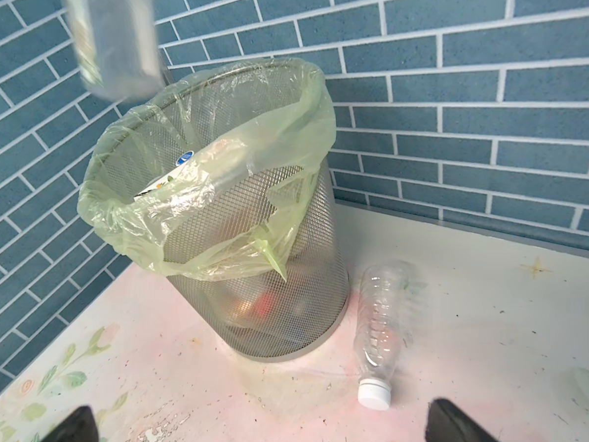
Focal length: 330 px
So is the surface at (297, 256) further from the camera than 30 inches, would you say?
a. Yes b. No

b.

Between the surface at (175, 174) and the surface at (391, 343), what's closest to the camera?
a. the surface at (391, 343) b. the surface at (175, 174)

b.

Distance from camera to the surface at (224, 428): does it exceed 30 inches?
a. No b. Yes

a.

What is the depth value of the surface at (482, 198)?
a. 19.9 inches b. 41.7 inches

a.

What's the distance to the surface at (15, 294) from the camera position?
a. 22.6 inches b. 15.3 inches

a.

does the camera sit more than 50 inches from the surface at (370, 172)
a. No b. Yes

a.

